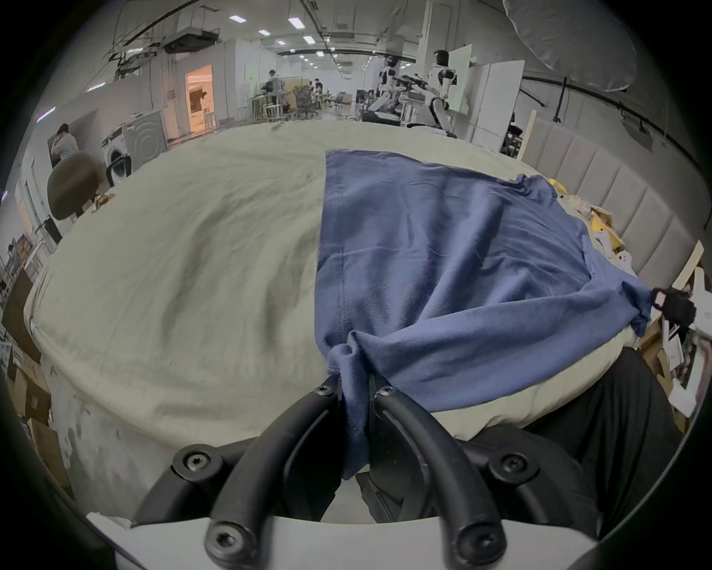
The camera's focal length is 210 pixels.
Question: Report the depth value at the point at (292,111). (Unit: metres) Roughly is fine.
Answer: Seen from the camera, the point at (292,111) lies at a depth of 4.33 metres.

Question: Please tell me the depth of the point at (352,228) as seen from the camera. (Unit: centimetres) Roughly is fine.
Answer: From where the picture was taken, the point at (352,228) is about 19 centimetres away.

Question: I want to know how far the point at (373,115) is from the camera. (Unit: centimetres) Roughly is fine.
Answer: The point at (373,115) appears at a camera distance of 293 centimetres.

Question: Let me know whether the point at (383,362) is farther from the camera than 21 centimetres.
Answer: Nope.

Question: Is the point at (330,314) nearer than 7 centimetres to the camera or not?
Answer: Nope.

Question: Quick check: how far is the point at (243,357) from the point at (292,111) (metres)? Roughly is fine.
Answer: Going straight from the point at (243,357) to the point at (292,111) covers 6.63 metres.

